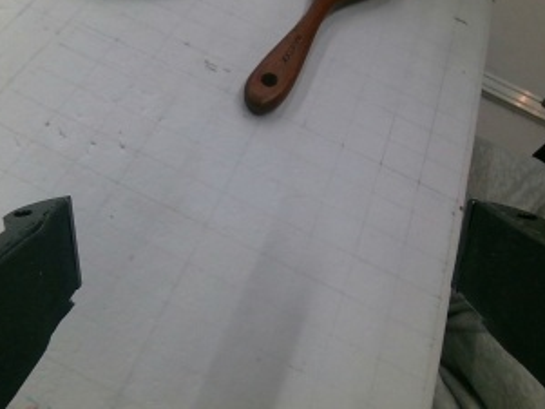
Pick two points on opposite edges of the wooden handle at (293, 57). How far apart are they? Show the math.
Real size ≈ 1.9 cm
Opposite edges: (277, 45), (303, 64)
Size in the image = √((303 - 277)² + (64 - 45)²) = 32 px
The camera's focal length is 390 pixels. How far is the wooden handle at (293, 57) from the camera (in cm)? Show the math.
Distance from the camera = focal length · real size / size in the image = 390 · 1.9 / 32 = 23.2 cm
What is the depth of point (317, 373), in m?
0.167
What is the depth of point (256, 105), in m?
0.213
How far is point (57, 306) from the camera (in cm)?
8.5
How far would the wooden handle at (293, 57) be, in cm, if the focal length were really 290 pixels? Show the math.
Distance from the camera = focal length · real size / size in the image = 290 · 1.9 / 32 = 17.2 cm
